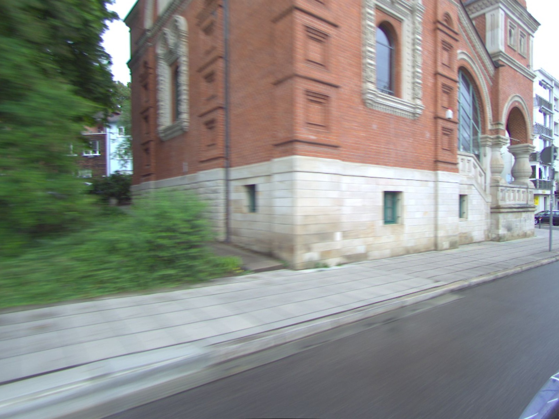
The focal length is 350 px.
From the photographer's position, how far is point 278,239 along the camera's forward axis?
27.4ft

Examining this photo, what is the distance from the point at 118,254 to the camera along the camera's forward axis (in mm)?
6036

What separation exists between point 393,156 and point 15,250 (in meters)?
9.20

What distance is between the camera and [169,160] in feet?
46.4

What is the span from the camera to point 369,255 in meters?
9.59

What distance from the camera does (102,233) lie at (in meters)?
5.99

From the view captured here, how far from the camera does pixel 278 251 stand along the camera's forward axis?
837 centimetres

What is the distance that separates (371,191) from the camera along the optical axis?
9.68m

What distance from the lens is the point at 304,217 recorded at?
7950 mm

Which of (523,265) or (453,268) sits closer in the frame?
(453,268)

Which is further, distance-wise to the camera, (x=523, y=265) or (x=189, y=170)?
(x=189, y=170)

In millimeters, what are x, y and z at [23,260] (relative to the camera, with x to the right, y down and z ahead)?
(-4015, 772, 5489)

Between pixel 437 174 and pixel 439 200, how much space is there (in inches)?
33.5

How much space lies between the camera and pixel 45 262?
5462 mm

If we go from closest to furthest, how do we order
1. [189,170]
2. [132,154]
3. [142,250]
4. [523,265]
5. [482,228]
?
[142,250] < [523,265] < [189,170] < [482,228] < [132,154]

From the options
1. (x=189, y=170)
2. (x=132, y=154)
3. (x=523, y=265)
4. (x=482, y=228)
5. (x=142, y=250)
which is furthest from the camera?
(x=132, y=154)

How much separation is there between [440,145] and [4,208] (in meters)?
11.8

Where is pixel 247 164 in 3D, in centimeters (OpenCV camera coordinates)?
(-88, -120, 965)

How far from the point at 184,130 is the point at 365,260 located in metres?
7.95

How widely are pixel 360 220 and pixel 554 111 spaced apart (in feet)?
135

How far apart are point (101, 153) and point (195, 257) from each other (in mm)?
43811

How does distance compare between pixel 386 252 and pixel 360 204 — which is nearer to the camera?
pixel 360 204

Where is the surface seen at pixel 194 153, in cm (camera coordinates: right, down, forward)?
(-297, -189, 1216)
